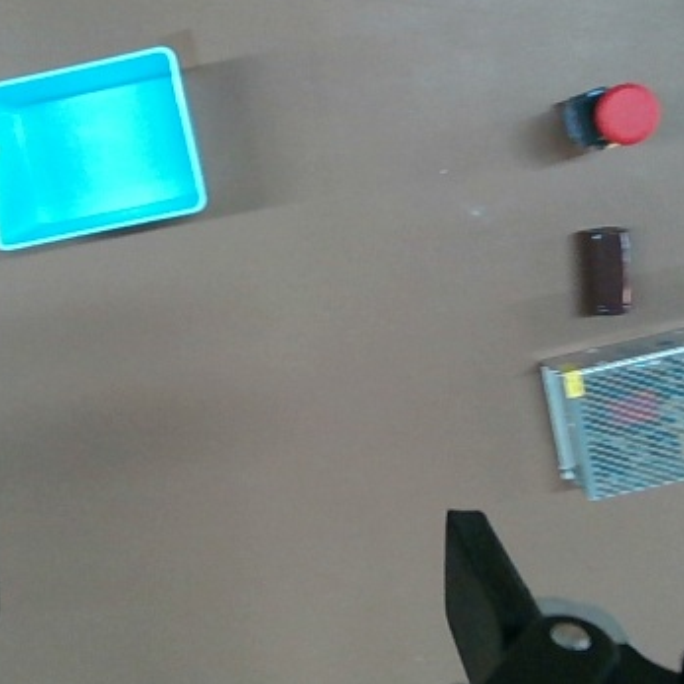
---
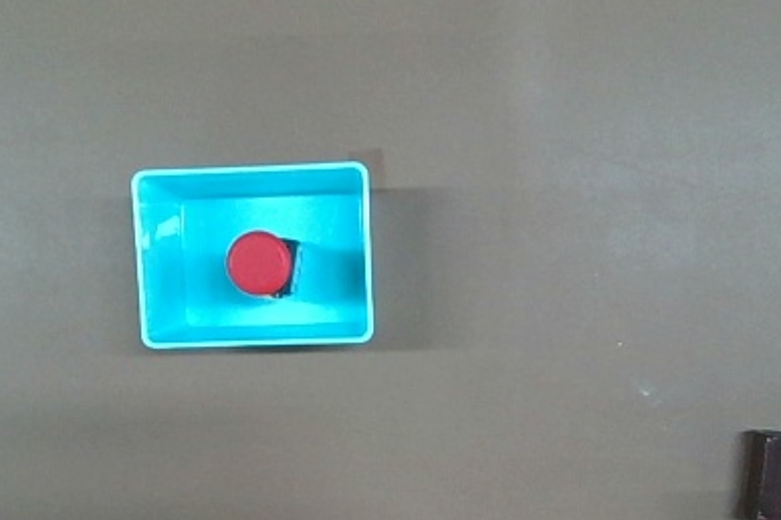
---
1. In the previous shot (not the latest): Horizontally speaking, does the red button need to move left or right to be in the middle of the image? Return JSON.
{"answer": "left"}
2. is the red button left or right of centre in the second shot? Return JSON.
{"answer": "left"}
